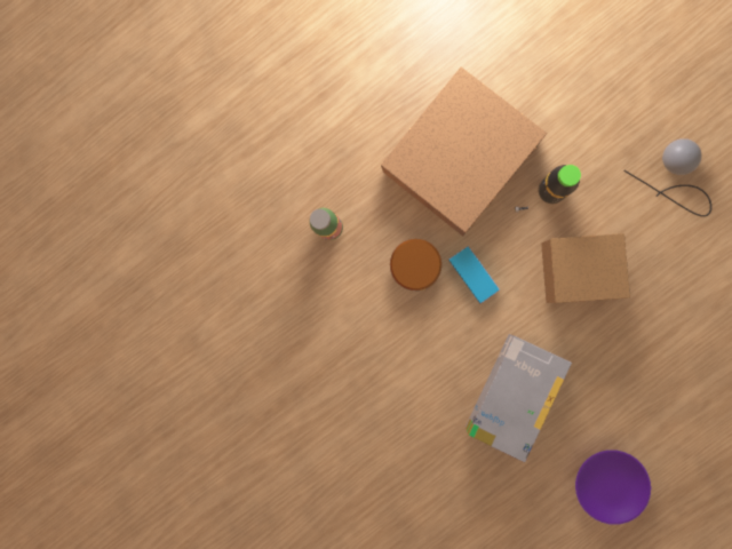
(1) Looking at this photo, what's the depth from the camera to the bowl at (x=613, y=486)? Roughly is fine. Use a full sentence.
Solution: The estimated depth of the bowl at (x=613, y=486) from the camera is 42 inches.
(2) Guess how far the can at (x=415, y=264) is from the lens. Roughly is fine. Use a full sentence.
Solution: The can at (x=415, y=264) appears at a camera distance of 42 inches.
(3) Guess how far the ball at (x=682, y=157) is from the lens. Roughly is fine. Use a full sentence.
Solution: The ball at (x=682, y=157) has a depth from the camera of 41 inches.
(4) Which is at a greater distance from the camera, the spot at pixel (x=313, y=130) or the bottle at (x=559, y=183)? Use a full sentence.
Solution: Comparing how far the spot at pixel (x=313, y=130) and the bottle at (x=559, y=183) are from the camera, the farther is the spot at pixel (x=313, y=130).
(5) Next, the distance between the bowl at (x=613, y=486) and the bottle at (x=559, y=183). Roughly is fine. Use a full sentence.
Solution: The Euclidean distance from the bowl at (x=613, y=486) to the bottle at (x=559, y=183) measures 20 inches.
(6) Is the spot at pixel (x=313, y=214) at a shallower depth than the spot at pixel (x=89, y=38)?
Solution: Yes
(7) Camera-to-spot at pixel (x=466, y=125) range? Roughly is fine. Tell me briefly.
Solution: The spot at pixel (x=466, y=125) sits 41 inches from the camera.
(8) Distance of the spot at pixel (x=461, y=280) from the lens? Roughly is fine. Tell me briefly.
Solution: The depth of the spot at pixel (x=461, y=280) is 43 inches.
